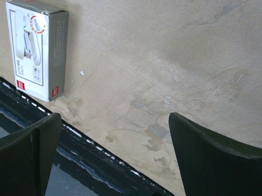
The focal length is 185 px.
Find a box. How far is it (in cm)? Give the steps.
Position in the image: (37, 47)
Edge pixels: (11, 48), (66, 51)
Apparent size = sqrt((66 - 11)^2 + (51 - 48)^2) = 55 px
Actual size: about 6.1 cm
Distance from the camera = focal length * actual size / apparent size = 185 * 6.1 / 55 = 20.5 cm
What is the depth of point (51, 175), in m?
0.380
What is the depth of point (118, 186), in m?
0.320
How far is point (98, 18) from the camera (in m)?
0.194
